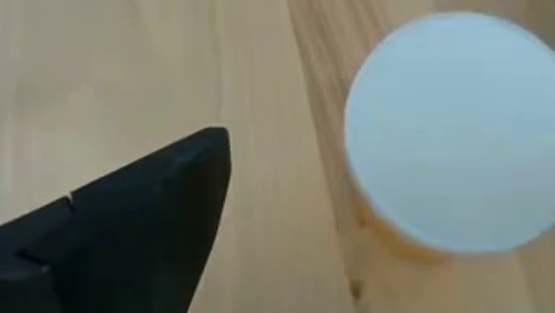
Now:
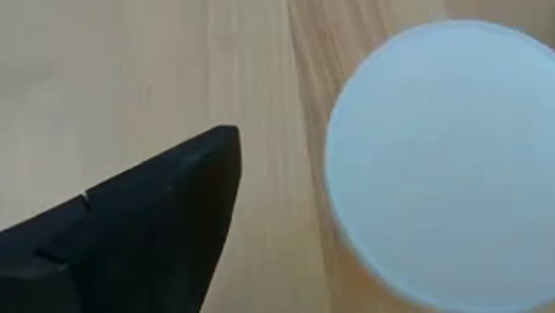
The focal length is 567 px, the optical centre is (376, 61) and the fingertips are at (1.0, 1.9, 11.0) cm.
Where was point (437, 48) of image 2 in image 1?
[432, 40]
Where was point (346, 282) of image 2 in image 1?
[356, 241]
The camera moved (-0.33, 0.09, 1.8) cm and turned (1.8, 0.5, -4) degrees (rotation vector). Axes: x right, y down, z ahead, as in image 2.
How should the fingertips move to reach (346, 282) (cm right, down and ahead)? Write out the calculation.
Same point in image 1: (356, 241)
Lens distortion: small
Without the rotation = (356, 241) rotated by (-1.8, -0.5, 4) degrees = (338, 259)
Disparity in y = 259 - 282 = -23 px
Pixels from centre = 259 - 61 = 198 px
Depth = (focal length · move down - pixels from centre · move ahead) / disparity = (567 · 0.09 - 198 · 1.8) / (-23) = (51.03 - 356.4) / (-23) = -305.37 / (-23) = 13.3 cm
Right of the camera = (x - centre x) · depth / focal length = (346 - 376) · 13.3 / 567 = -0.7 cm
Down from the camera = (y - centre y) · depth / focal length = (282 - 61) · 13.3 / 567 = 5.2 cm
Offset = (right, down, depth) - fingertips = (-0.7, 5.2, 13.3) - (1.0, 1.9, 11.0) = (-1.7, 3.3, 2.3) cm
Between the fingers? no
